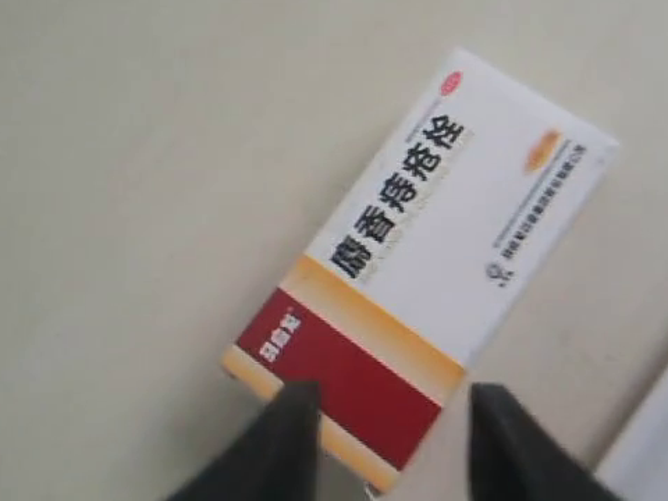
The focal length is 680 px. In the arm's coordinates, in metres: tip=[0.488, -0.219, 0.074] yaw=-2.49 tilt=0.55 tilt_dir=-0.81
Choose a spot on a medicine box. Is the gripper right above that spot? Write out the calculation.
Medicine box: pixel (418, 260)
Spot straight below the gripper: (414, 416)
Error right in the image ≈ 0.000 m
Error up in the image ≈ 0.040 m
Image right, in the arm's axes = (cos(yaw), sin(yaw)) = (cos(-2.49), sin(-2.49)) = (-0.795, -0.606)
Image up, in the arm's axes = (-sin(yaw), cos(yaw)) = (0.606, -0.795)
Move = error right × image right + error up × image up = 0.000 × (-0.795, -0.606) + 0.040 × (0.606, -0.795) = (0.024, -0.032) m
New position = tip + move = (0.488, -0.219) + (0.024, -0.032) = (0.512, -0.251) m
Distance to move = √(0.024² + (-0.032)²) = 0.040 m
Lined up (within 0.02 m)? 0.040 ≥ 0.02, so no
